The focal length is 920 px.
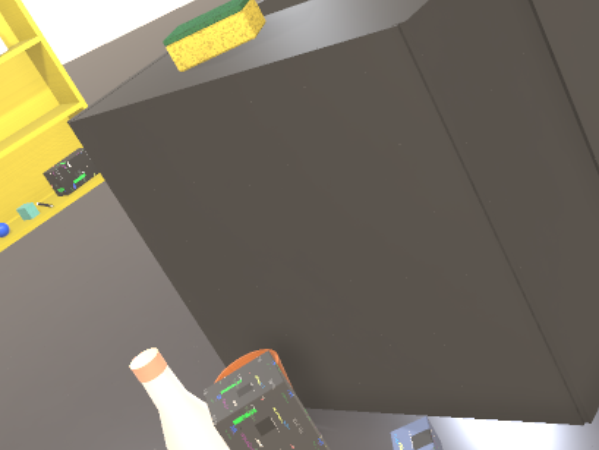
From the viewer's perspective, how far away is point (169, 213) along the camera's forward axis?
103.2 cm

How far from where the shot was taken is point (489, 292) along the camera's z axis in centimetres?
81.9

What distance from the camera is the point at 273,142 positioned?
2.839 ft

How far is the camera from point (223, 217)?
3.216ft

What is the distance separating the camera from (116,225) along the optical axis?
218.6 cm

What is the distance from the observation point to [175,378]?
2.929ft

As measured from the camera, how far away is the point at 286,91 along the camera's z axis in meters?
0.815

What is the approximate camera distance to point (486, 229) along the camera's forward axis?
776 millimetres
